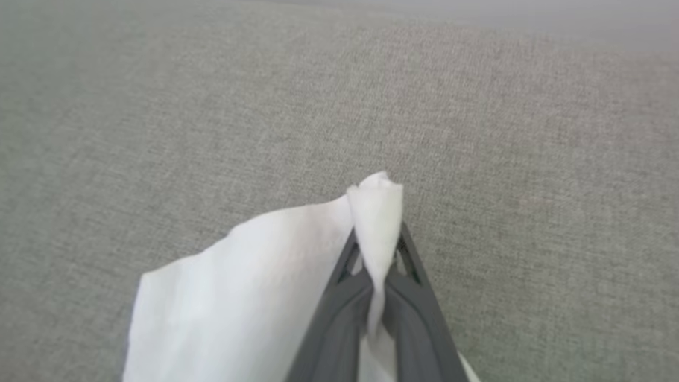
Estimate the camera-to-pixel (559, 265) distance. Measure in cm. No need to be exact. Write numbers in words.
twelve centimetres

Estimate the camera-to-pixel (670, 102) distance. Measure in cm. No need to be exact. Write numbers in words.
fifteen centimetres

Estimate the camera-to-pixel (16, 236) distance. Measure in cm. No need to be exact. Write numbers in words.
seventeen centimetres

